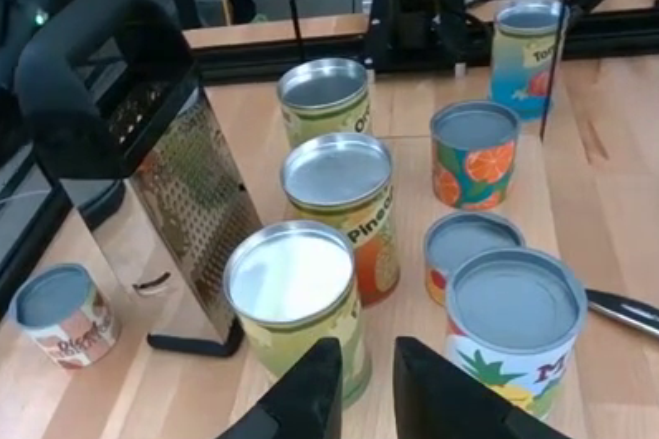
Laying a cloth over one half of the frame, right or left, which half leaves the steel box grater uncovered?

Right

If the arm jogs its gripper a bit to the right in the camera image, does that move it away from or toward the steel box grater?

Away from

